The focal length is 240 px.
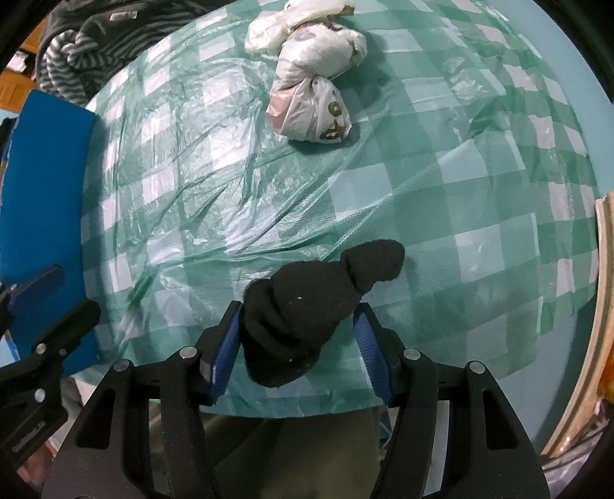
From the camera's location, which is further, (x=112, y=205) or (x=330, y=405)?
(x=112, y=205)

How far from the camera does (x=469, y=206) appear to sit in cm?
11.3

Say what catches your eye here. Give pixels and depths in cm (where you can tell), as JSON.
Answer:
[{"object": "green checked tablecloth", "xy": [383, 191], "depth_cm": 12.5}, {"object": "wooden board", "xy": [598, 307]}, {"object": "black rolled sock", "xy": [307, 307], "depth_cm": 9.6}]

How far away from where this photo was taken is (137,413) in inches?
1.95

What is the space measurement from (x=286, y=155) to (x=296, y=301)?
0.287ft

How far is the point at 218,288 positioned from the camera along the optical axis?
145mm

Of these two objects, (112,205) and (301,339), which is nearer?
(301,339)

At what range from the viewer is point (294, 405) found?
0.136m

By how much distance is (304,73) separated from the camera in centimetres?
9.8

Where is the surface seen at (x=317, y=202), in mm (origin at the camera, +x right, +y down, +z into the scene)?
(11, -26, 132)

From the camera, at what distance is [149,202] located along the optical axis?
0.516ft

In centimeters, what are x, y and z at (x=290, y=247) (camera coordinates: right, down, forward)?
(-0.4, -0.1, 13.6)

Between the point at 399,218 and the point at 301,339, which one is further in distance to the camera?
the point at 399,218

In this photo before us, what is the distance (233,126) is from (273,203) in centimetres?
6.4

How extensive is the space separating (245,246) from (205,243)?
0.096 feet

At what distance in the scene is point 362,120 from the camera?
12.6 cm

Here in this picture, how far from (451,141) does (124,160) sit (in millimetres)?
262

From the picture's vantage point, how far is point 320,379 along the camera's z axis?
0.435ft
